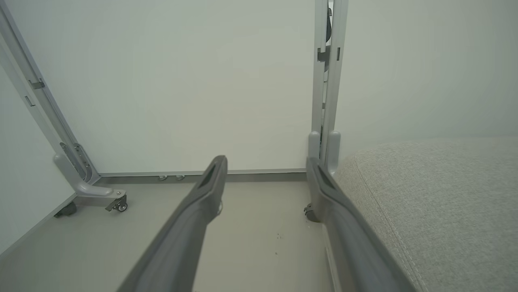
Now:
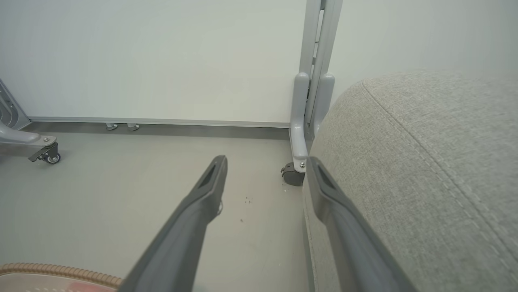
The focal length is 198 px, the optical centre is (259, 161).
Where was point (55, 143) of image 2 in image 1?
[125, 195]
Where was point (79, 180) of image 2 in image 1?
[144, 224]
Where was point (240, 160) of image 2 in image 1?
[269, 202]
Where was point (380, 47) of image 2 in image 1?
[373, 109]
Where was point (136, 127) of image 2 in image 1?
[183, 177]
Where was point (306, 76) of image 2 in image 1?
[317, 133]
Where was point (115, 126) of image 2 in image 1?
[166, 177]
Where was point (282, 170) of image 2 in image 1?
[305, 209]
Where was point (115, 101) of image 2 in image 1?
[169, 160]
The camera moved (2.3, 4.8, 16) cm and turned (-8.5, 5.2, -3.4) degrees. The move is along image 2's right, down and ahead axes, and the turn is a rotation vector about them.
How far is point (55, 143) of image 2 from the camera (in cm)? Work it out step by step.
Match in image 1: (125, 195)
Lens distortion: too large to triangulate
Estimated depth ≈ 61.3 cm
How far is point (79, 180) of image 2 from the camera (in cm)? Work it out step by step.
Match in image 1: (144, 224)
Lens distortion: too large to triangulate
Estimated depth ≈ 58.7 cm
